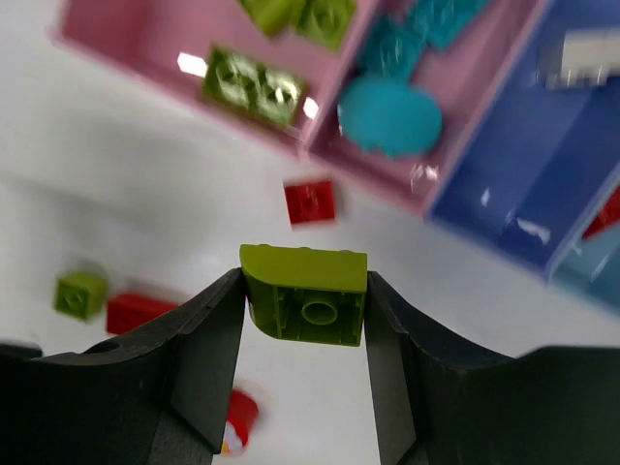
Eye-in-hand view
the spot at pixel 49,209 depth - 309 millimeters
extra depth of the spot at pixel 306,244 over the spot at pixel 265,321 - 144 millimeters
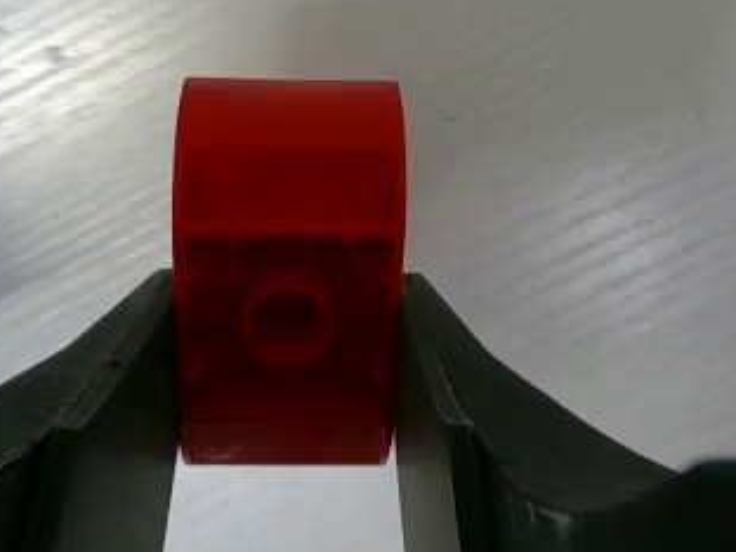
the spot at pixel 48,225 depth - 170 millimeters
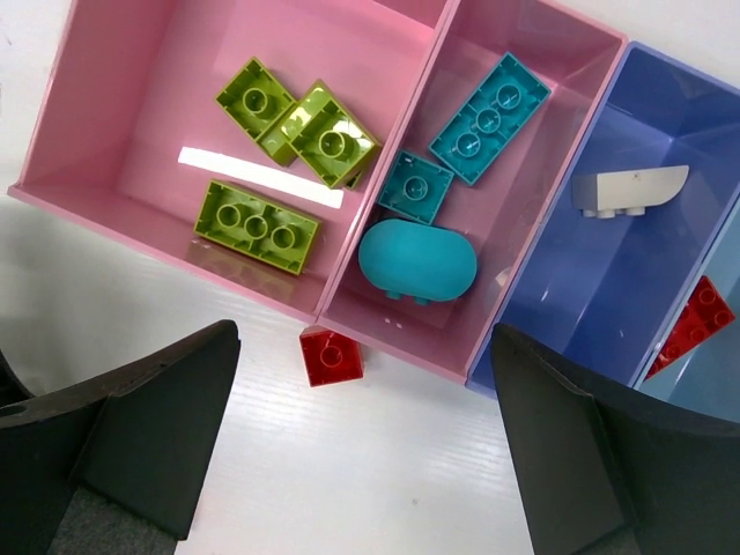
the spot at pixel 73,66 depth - 202 millimeters
